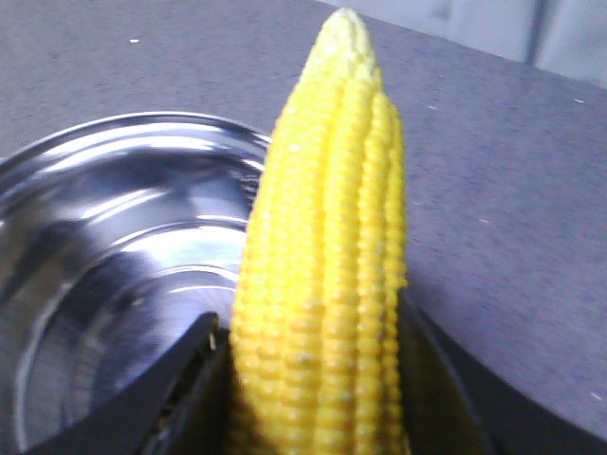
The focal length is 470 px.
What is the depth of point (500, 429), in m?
0.065
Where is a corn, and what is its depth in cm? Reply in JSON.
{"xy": [313, 336], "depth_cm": 9.2}
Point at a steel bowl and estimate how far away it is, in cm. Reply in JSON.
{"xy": [125, 209], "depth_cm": 29.5}
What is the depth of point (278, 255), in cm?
10.2
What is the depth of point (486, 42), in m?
0.483
